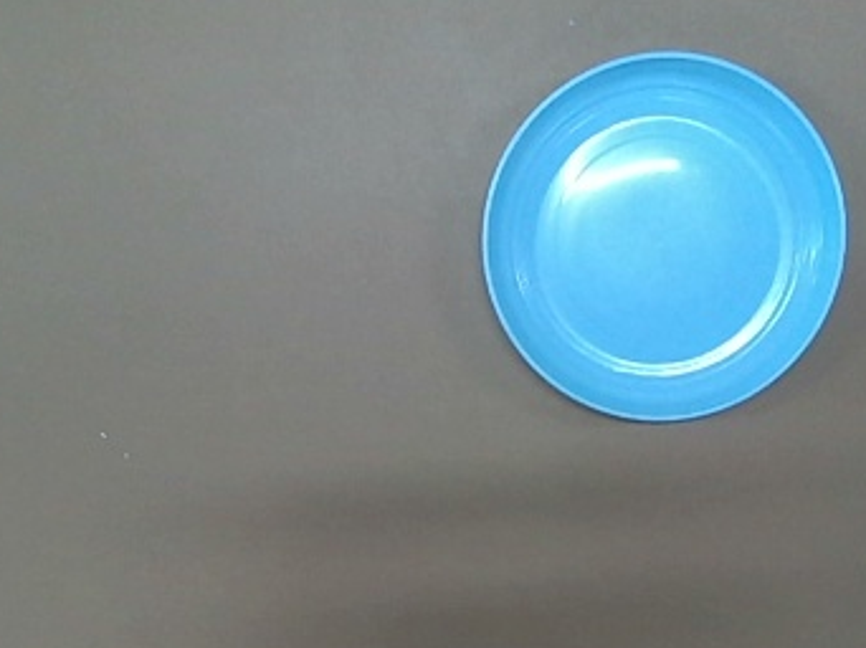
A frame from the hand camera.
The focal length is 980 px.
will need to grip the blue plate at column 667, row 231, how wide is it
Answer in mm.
195

